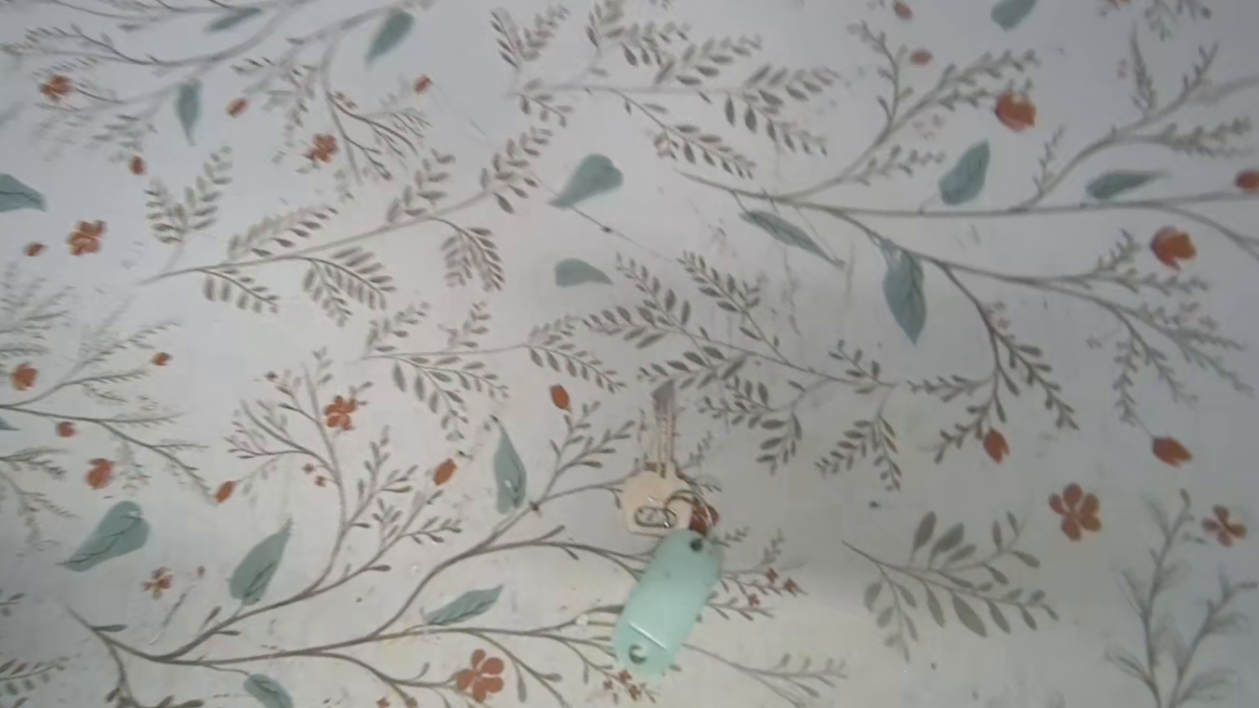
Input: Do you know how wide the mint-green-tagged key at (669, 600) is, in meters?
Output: 0.023m.
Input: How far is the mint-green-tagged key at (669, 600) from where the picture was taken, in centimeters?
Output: 21.2cm.
